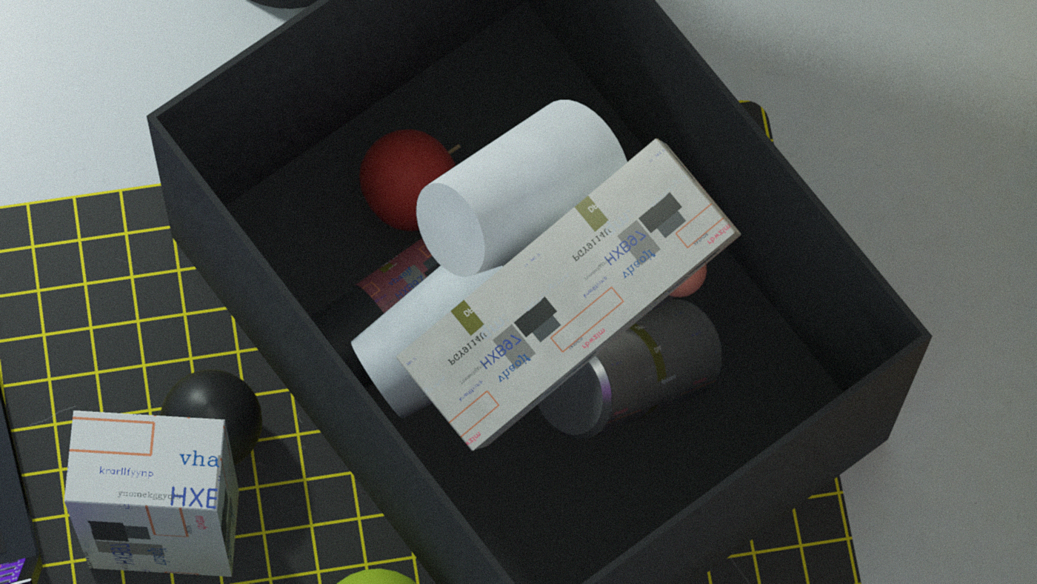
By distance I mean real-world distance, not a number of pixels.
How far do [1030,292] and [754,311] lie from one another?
0.618 feet

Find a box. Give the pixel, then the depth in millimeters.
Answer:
(568,295), 2077 millimeters

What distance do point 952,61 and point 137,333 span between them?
1.937 feet

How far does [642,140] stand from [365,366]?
0.293 m

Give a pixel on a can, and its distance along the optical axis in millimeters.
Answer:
(639,373), 2219 millimeters

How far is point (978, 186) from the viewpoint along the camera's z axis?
237.7 cm

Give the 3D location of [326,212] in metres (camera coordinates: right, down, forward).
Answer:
(-0.130, -0.054, 2.356)

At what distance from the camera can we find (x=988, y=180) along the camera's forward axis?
7.803 feet

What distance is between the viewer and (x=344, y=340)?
226.4cm

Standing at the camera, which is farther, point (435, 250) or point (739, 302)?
point (739, 302)

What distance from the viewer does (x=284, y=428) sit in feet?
7.577

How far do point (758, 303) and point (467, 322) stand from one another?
12.67 inches

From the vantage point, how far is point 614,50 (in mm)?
2300

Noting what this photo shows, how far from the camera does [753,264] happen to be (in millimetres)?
2323

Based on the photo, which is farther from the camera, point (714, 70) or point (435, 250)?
point (714, 70)

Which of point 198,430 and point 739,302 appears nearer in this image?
point 198,430

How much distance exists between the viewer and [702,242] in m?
2.067

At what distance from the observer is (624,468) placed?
230.3cm

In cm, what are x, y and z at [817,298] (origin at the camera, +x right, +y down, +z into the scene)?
(19.3, 0.4, 224.6)
